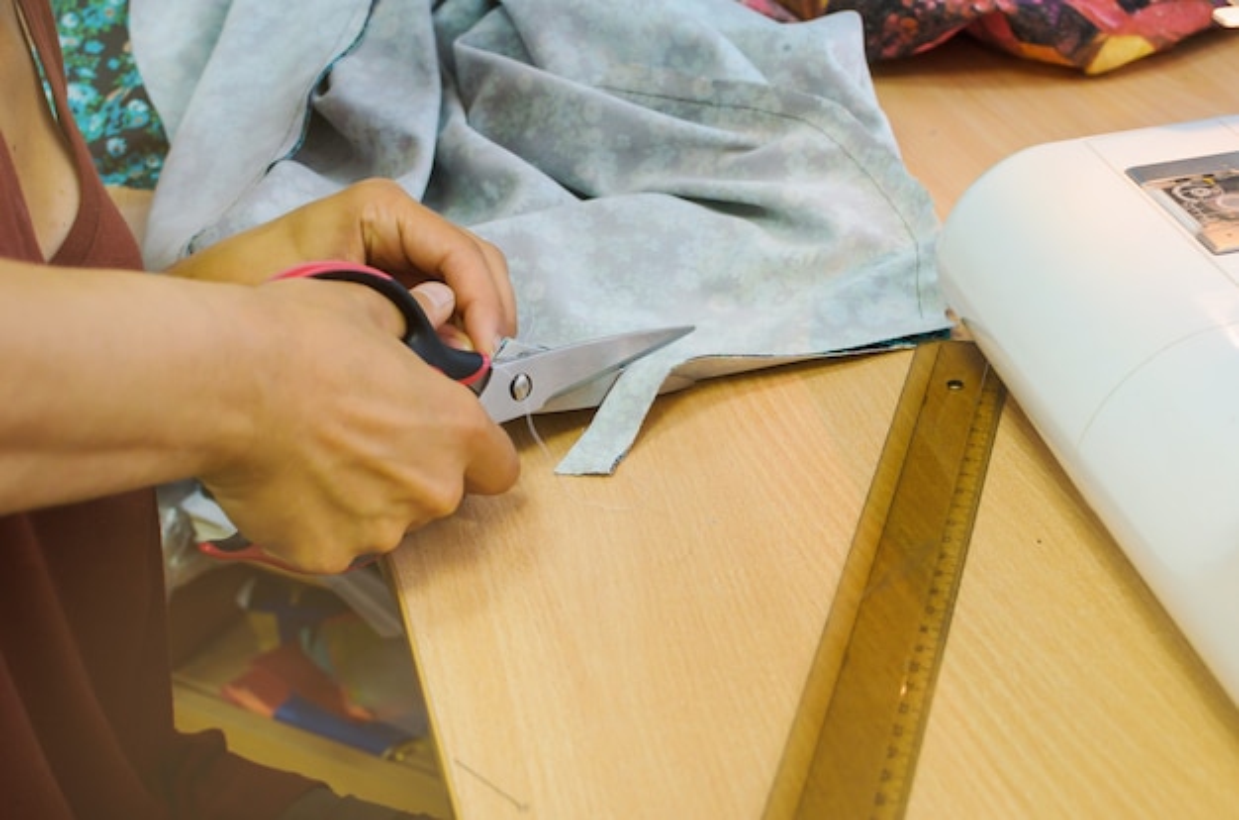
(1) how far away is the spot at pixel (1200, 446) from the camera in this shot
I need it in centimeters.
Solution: 59cm.
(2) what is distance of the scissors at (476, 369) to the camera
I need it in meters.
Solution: 0.66m.
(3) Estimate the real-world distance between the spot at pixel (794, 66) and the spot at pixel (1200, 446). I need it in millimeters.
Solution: 319mm.
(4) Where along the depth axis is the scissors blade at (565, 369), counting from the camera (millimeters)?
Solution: 689mm.
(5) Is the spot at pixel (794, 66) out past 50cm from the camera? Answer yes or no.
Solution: Yes.
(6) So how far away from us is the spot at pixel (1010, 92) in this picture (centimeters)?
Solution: 88cm.
